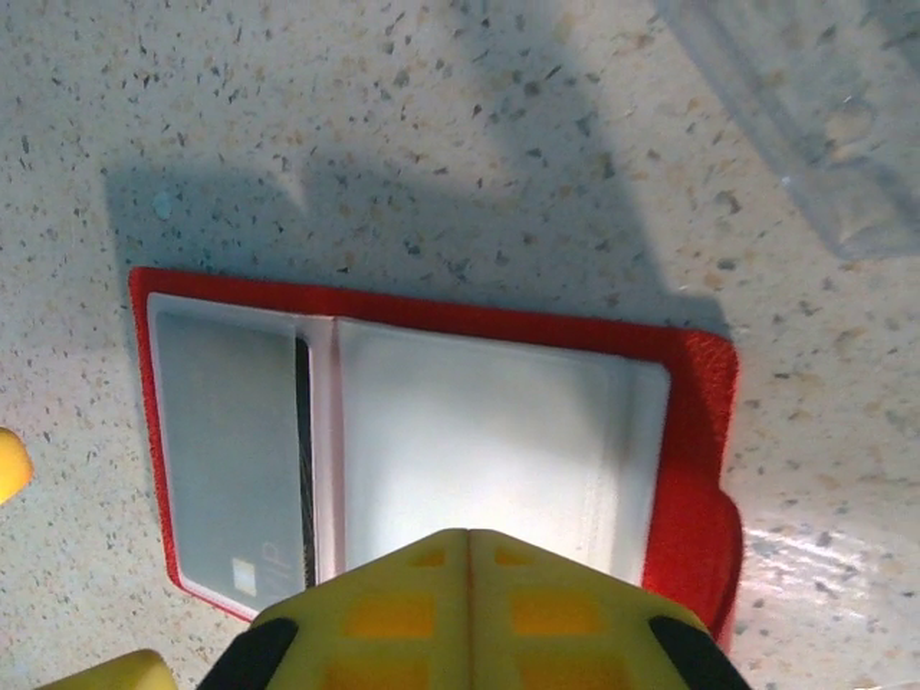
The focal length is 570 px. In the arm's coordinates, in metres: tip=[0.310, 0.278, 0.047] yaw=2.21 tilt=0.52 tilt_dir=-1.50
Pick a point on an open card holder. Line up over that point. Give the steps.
Open card holder: pixel (489, 431)
Spot straight below the gripper: (526, 494)
Gap right in the image ≈ -0.008 m
Gap up in the image ≈ 0.013 m
Image right, in the arm's axes = (cos(yaw), sin(yaw)) = (cos(2.21), sin(2.21)) = (-0.597, 0.803)
Image up, in the arm's axes = (-sin(yaw), cos(yaw)) = (-0.803, -0.597)
Move = gap right × image right + gap up × image up = -0.008 × (-0.597, 0.803) + 0.013 × (-0.803, -0.597) = (-0.006, -0.014) m
Target = tip + move = (0.310, 0.278) + (-0.006, -0.014) = (0.304, 0.264) m
Length of the move = √((-0.006)² + (-0.014)²) = 0.015 m
Lined up before the move (within 0.02 m)? 0.015 < 0.02, so yes
